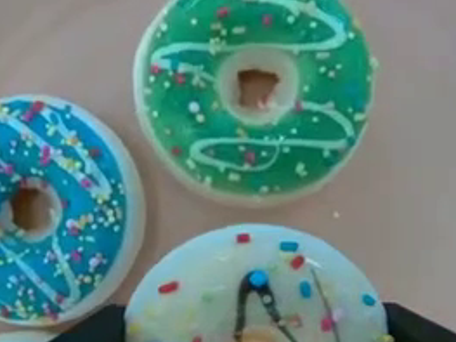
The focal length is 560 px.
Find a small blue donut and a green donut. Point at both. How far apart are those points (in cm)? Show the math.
Small blue donut: at (35, 275), depth ≈ 11.4 cm
Green donut: at (255, 21), depth ≈ 10.8 cm
Offset in the image plane ≈ 6.6 cm
Depth offset = 11.4 - 10.8 = 0.6 cm
Distance = √(offset in the image plane² + depth offset²) = √(6.6² + 0.6²) = 6.6 cm
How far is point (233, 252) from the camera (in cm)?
9.6
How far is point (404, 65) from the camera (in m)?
0.124
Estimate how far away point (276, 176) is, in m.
0.110
